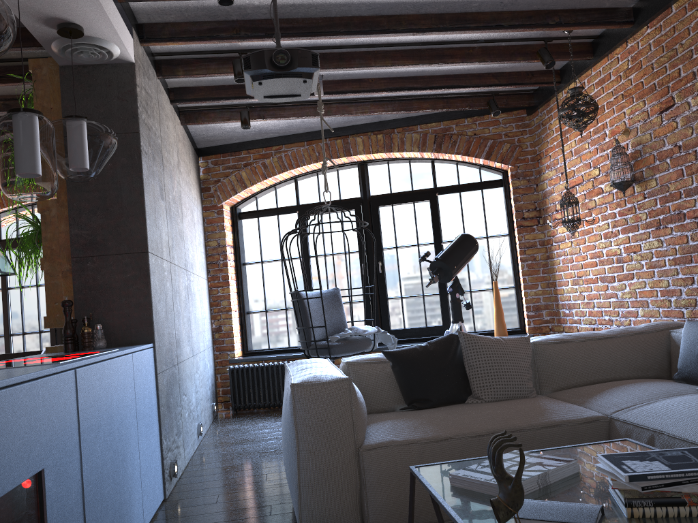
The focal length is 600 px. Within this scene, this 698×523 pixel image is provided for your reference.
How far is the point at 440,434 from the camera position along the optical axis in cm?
257

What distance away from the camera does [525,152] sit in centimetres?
572

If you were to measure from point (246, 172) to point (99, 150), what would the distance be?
3376 mm

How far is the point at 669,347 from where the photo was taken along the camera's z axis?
3427 millimetres

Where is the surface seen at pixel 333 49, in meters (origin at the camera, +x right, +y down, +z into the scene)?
(-0.11, -1.50, 4.20)

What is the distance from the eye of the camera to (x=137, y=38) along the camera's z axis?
139 inches

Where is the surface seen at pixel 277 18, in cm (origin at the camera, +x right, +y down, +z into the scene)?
(-40, -138, 337)

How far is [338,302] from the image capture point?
481 cm

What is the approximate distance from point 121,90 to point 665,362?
11.2 ft

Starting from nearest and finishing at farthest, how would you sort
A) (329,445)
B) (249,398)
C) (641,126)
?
(329,445), (641,126), (249,398)

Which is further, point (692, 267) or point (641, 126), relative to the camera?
point (641, 126)

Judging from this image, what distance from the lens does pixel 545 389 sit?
132 inches

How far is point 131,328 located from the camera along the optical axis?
3.28 m

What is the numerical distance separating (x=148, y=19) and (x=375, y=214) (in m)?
3.17

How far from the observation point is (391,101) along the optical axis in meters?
5.34

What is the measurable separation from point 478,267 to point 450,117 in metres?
37.9

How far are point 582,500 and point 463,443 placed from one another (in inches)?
41.7

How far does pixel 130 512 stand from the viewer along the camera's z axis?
8.32 feet

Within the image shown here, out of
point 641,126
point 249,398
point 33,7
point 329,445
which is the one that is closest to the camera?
point 329,445

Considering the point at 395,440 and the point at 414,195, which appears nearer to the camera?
the point at 395,440

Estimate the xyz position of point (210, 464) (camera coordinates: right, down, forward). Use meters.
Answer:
(-0.90, 1.30, 3.96)

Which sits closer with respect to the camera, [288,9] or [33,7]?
[33,7]

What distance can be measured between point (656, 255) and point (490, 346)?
167 centimetres
